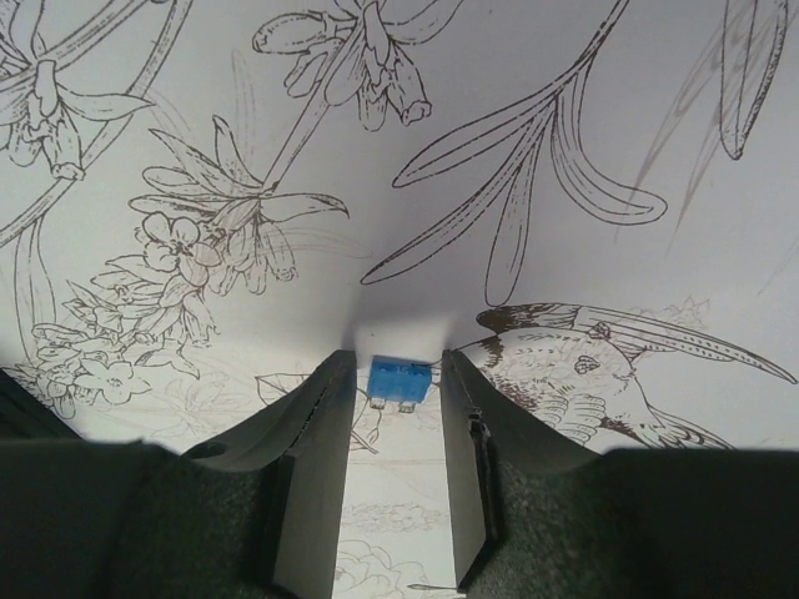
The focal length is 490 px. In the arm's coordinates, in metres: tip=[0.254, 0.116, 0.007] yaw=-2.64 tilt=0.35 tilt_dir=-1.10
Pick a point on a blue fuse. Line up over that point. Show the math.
Blue fuse: at (397, 381)
Spot straight below the gripper: (384, 356)
Error right in the image ≈ 0.003 m
Error up in the image ≈ -0.009 m
Image right, in the arm's axes = (cos(yaw), sin(yaw)) = (cos(-2.64), sin(-2.64)) = (-0.877, -0.481)
Image up, in the arm's axes = (-sin(yaw), cos(yaw)) = (0.481, -0.877)
Move = error right × image right + error up × image up = 0.003 × (-0.877, -0.481) + (-0.009) × (0.481, -0.877) = (-0.007, 0.006) m
Goal = tip + move = (0.254, 0.116) + (-0.007, 0.006) = (0.247, 0.122) m
Length of the move = √((-0.007)² + 0.006²) = 0.009 m
Already lined up (within 0.02 m)? 0.009 < 0.02, so yes
